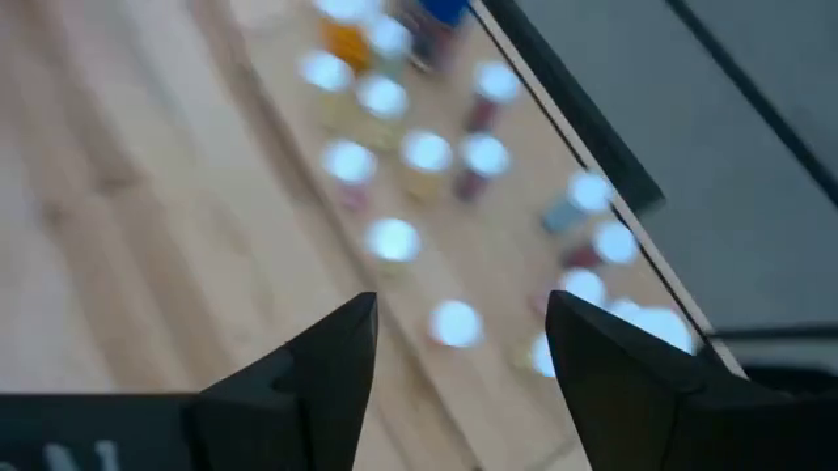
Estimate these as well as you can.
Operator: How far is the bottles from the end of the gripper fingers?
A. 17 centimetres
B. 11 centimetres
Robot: A. 17 centimetres
